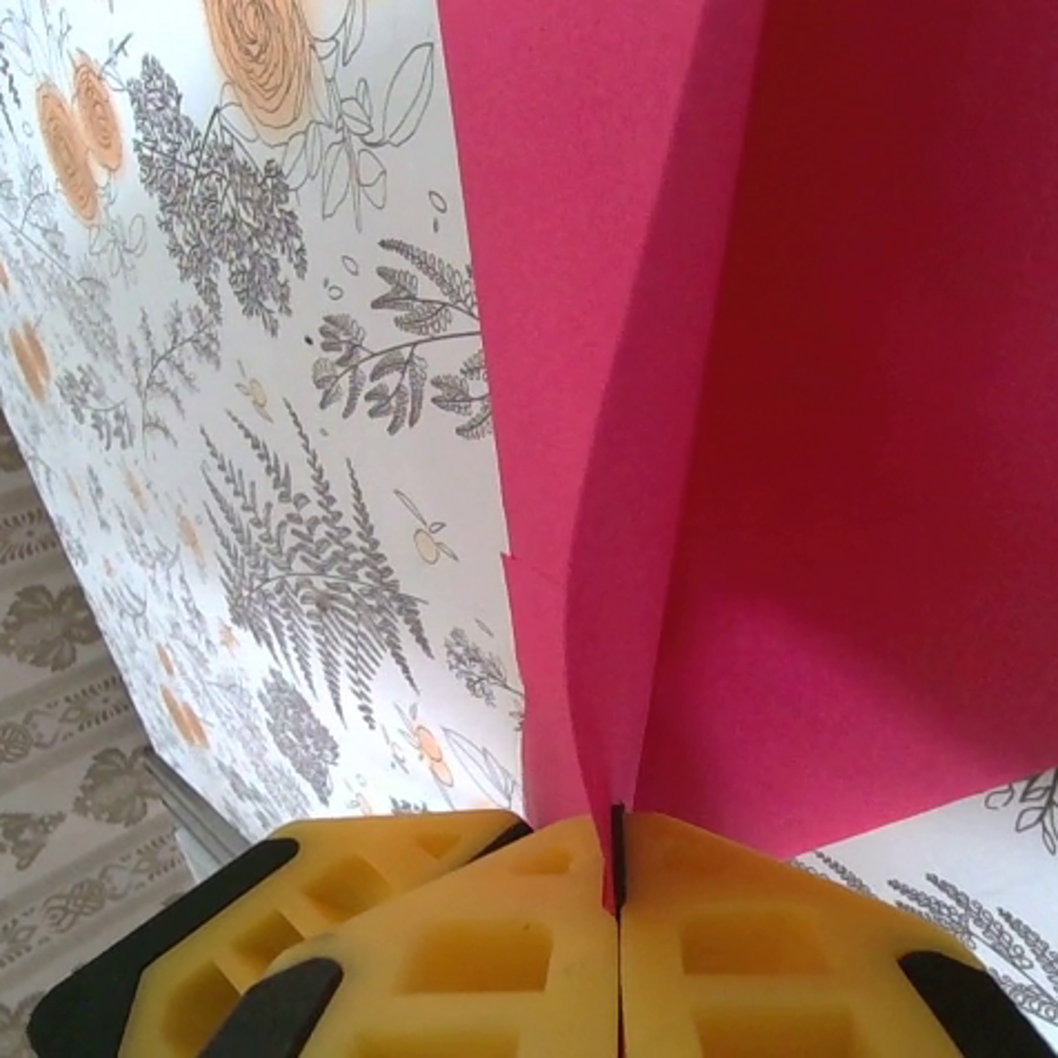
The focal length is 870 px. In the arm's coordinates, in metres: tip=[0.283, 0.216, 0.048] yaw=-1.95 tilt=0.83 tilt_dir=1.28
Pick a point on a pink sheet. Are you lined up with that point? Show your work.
Pink sheet: at (805, 581)
Where the gripper would land if it went straight down: (790, 720)
Gap right in the picture ≈ -0.001 m
Gap up in the picture ≈ 0.020 m
Picture right, in the arm's axes = (cos(yaw), sin(yaw)) = (cos(-1.95), sin(-1.95)) = (-0.370, -0.929)
Picture up, in the arm's axes = (-sin(yaw), cos(yaw)) = (0.929, -0.370)
Move = gap right × picture right + gap up × picture up = -0.001 × (-0.370, -0.929) + 0.020 × (0.929, -0.370) = (0.019, -0.006) m
Target = tip + move = (0.283, 0.216) + (0.019, -0.006) = (0.302, 0.210) m
Distance to move = √(0.019² + (-0.006)²) = 0.01992 m
Lined up (within 0.02 m)? 0.01992 < 0.02, so yes
